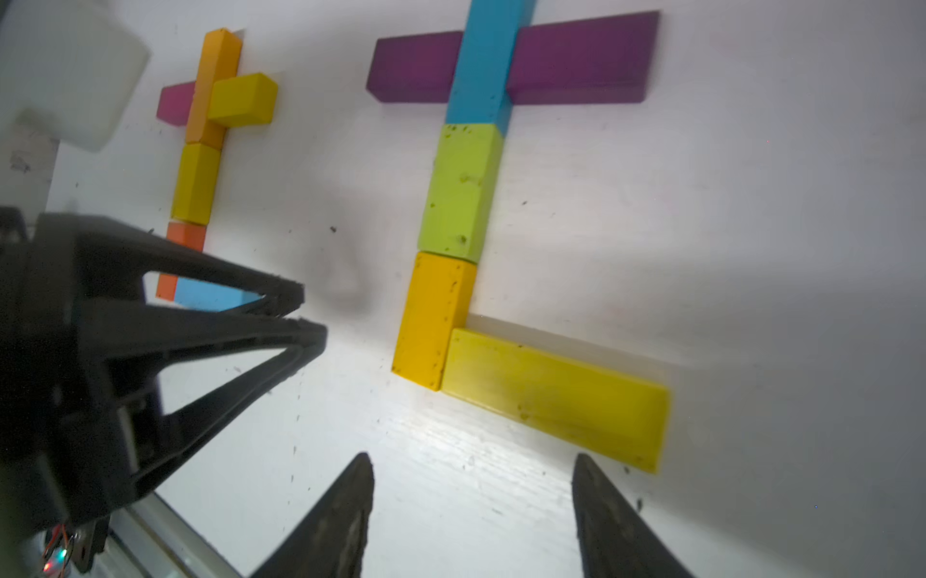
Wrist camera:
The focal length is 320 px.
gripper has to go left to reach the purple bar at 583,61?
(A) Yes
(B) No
B
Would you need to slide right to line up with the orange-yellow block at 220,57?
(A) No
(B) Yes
A
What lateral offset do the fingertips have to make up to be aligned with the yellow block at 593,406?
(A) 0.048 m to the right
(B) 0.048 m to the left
A
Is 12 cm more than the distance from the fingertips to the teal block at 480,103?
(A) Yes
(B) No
B
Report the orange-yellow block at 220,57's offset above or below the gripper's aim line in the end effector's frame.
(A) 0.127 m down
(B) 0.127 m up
B
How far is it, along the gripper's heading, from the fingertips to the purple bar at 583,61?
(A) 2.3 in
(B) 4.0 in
B
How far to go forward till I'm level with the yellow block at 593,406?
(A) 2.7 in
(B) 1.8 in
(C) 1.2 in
C
